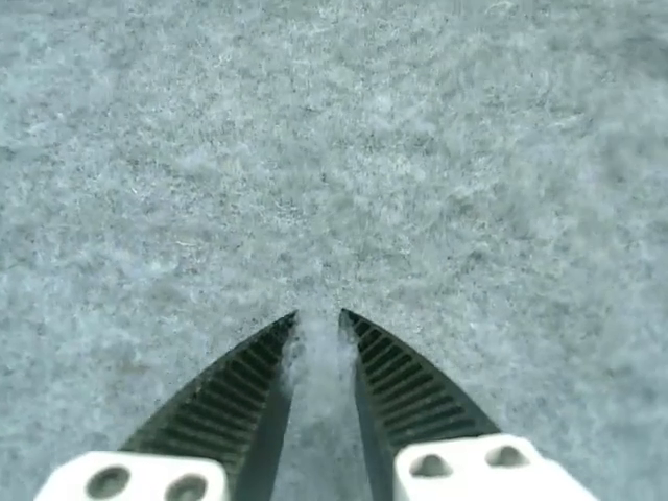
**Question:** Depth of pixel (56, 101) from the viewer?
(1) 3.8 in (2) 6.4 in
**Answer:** 2

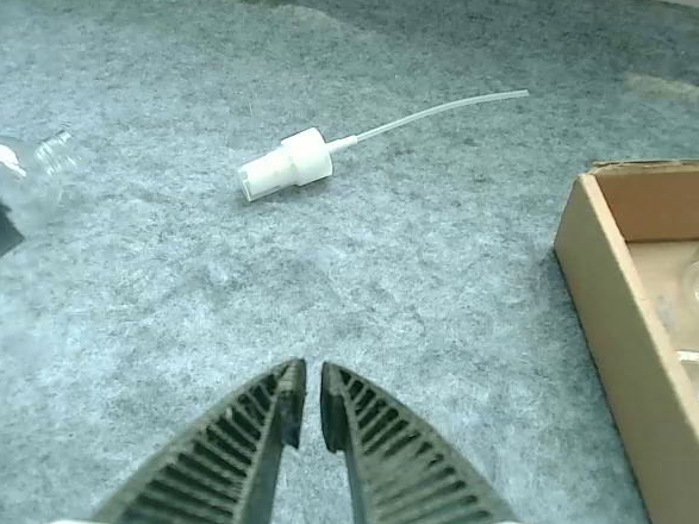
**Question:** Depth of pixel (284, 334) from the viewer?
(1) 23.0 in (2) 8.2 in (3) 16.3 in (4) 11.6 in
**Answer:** 2

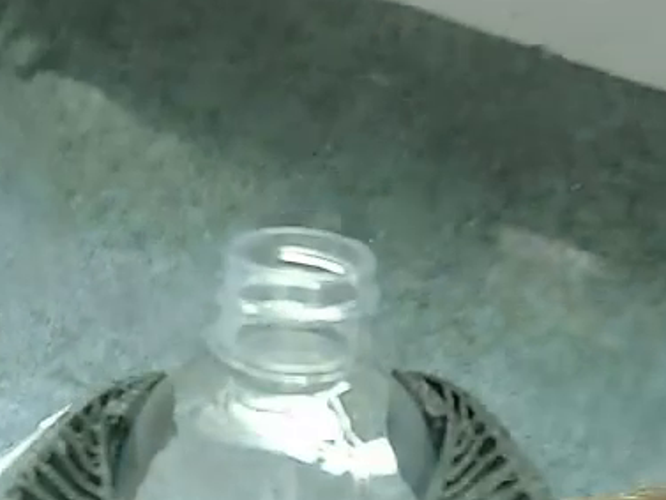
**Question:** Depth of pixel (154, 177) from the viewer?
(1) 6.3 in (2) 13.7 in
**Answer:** 2

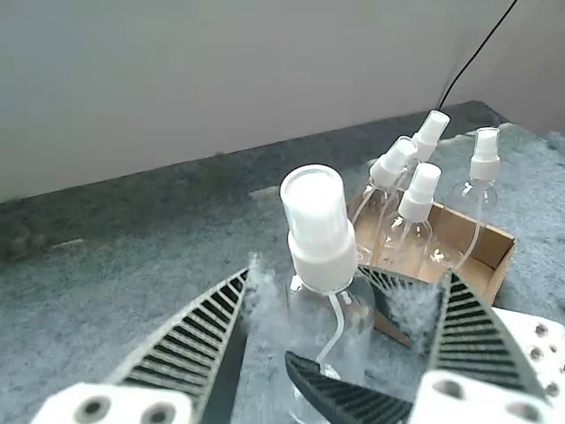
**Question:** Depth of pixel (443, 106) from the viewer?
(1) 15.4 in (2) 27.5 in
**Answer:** 2

